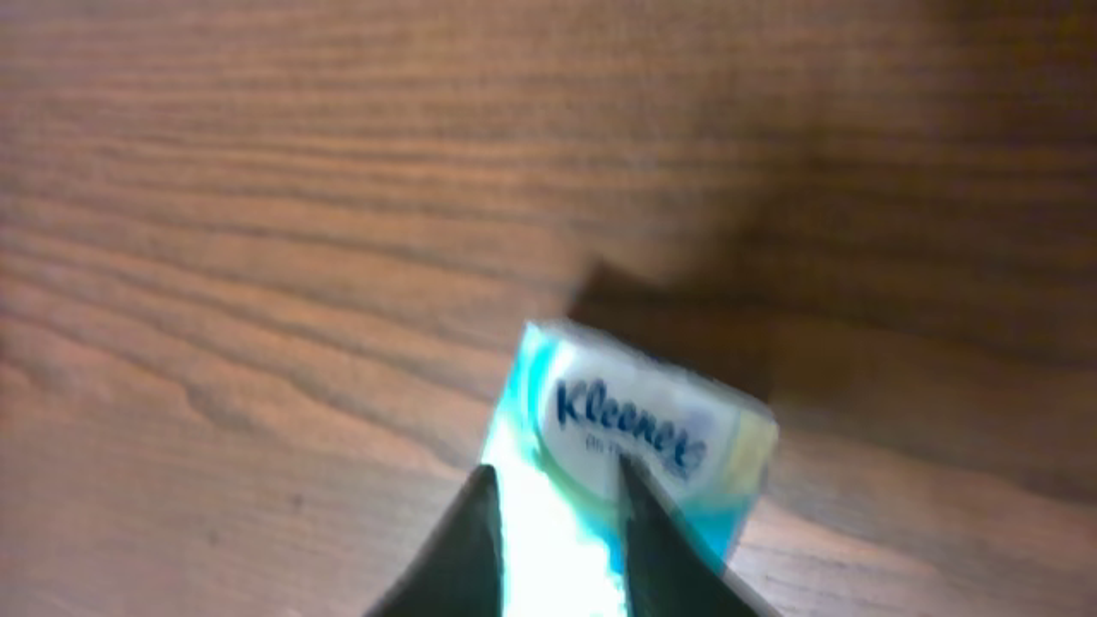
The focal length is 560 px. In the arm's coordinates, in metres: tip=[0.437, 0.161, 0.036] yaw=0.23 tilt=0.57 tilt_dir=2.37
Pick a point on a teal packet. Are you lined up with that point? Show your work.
Teal packet: at (600, 403)
Going straight down, the gripper lands at: (562, 491)
Offset right in the image ≈ 0.007 m
Offset up in the image ≈ 0.017 m
Image right, in the arm's axes = (cos(yaw), sin(yaw)) = (cos(0.23), sin(0.23)) = (0.974, 0.228)
Image up, in the arm's axes = (-sin(yaw), cos(yaw)) = (-0.228, 0.974)
Move = offset right · image right + offset up · image up = 0.007 · (0.974, 0.228) + 0.017 · (-0.228, 0.974) = (0.003, 0.018) m
New position = tip + move = (0.437, 0.161) + (0.003, 0.018) = (0.440, 0.179) m
Length of the move = √(0.003² + 0.018²) = 0.018 m
Lined up (within 0.02 m)? 0.018 < 0.02, so yes
